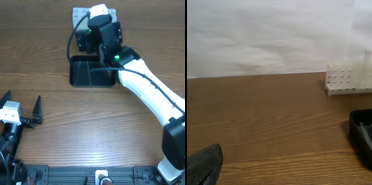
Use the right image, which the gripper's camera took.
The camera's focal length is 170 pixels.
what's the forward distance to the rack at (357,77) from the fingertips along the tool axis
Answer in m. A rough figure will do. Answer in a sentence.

Along the tool axis, the rack at (357,77) sits beyond the tool tip by 0.38 m.

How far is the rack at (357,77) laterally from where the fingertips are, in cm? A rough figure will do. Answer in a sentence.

The TCP must translate sideways to align with the rack at (357,77), by 15 cm to the right.

